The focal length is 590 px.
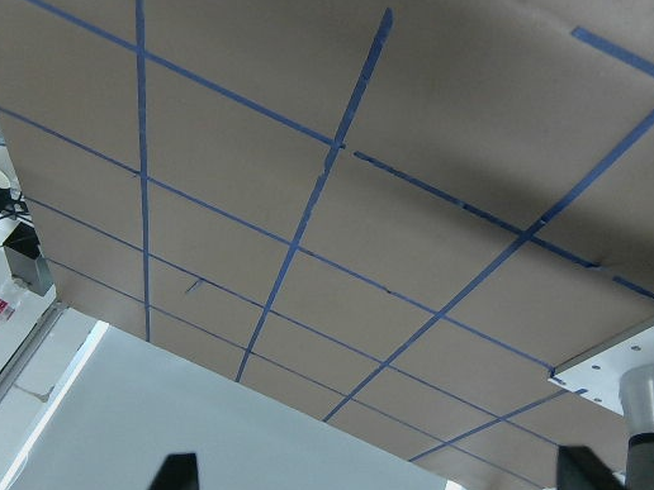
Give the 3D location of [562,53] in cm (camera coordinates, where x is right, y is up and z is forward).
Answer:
(19.3, 15.7, 48.4)

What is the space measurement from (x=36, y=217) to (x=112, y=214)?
0.708ft

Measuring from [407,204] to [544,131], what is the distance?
19.5cm

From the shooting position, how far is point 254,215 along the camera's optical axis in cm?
84.2

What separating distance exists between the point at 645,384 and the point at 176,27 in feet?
2.346

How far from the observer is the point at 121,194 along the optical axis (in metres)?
0.927

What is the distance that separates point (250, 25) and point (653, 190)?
418mm

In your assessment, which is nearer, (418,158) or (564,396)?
(418,158)

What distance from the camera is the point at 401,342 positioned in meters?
0.989

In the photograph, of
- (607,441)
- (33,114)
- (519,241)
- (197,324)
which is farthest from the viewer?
(197,324)

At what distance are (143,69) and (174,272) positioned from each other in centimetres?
48.9

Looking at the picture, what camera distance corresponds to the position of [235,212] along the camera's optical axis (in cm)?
85.1

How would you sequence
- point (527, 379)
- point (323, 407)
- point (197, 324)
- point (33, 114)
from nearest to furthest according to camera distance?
point (33, 114) < point (527, 379) < point (197, 324) < point (323, 407)

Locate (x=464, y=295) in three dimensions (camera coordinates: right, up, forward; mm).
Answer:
(190, -70, 812)

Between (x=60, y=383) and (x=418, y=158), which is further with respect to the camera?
(x=60, y=383)

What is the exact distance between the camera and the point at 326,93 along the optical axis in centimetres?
61.1

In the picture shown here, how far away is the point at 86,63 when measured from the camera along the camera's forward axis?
706 millimetres

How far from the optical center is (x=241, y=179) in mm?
781

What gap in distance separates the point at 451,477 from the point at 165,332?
31.20 inches

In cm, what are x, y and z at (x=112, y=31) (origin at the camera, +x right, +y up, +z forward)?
(-23.5, 23.5, 64.9)

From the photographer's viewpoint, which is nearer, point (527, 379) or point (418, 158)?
point (418, 158)

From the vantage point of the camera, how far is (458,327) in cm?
88.6

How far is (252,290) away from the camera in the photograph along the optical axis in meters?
1.033
